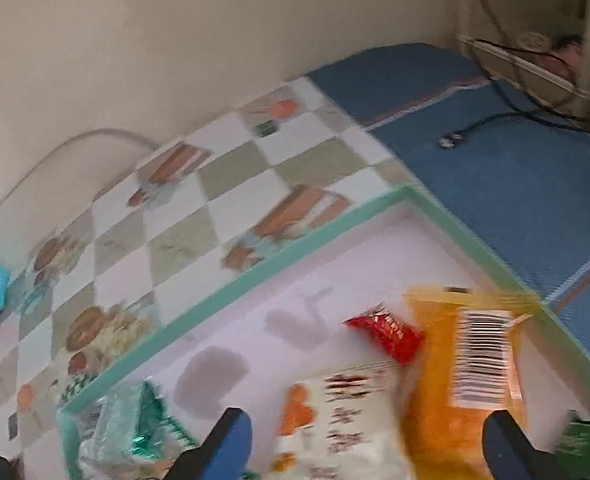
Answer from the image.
Is the small red packet located at column 387, row 334 farther from the camera than the white packet located at column 345, row 443, or is it the other way around?
That's the small red packet.
What is the depth value of the orange packet located at column 463, row 389? I need it in mm.
Roughly 132 mm from the viewpoint.
Is the camera closer to the spot at pixel column 135, row 156 than to the spot at pixel column 267, row 478? Write 1 for yes and 0 for no.
0
